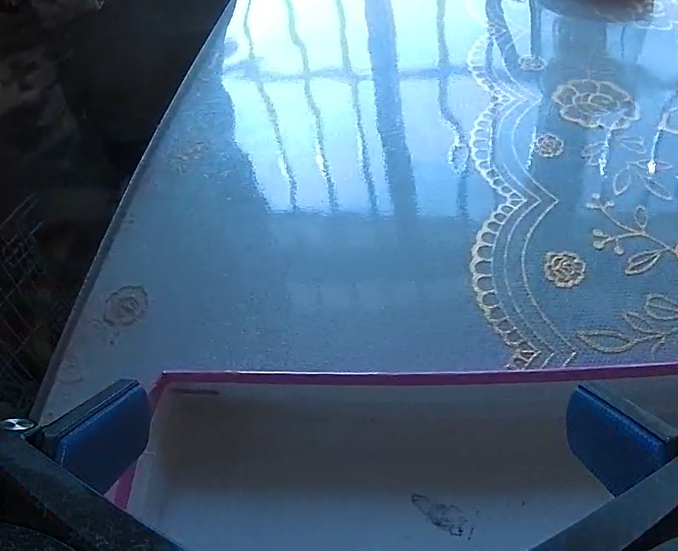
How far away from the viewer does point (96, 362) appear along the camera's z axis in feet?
0.942

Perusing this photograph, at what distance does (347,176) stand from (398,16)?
0.191 meters

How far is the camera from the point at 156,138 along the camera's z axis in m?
0.399

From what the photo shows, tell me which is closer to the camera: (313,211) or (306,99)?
(313,211)

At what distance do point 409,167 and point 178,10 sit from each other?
1070mm

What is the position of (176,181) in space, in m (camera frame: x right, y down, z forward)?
(-0.097, -0.055, 0.366)

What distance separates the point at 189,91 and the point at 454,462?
323 millimetres

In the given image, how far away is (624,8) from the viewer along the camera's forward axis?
44.3 cm

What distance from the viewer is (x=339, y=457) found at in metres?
0.237

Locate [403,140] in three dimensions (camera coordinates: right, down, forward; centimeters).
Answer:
(3.7, -7.8, 36.3)

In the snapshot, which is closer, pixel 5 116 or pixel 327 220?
pixel 327 220

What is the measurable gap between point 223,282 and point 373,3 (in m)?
0.296

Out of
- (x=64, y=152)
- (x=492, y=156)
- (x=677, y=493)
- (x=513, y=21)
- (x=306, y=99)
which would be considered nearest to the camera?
(x=677, y=493)

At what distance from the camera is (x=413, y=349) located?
271 millimetres

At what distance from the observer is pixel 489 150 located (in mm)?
349

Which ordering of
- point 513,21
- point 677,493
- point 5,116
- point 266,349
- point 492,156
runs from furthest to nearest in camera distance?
point 5,116
point 513,21
point 492,156
point 266,349
point 677,493

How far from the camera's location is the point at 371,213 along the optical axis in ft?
1.076

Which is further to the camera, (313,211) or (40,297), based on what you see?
(40,297)

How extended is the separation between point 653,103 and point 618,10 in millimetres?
132

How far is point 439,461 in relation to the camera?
0.231m

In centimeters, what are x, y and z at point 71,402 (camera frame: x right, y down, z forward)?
(-12.4, 6.0, 27.3)

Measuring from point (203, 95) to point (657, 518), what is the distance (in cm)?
41.3

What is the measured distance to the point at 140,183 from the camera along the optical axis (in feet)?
1.217
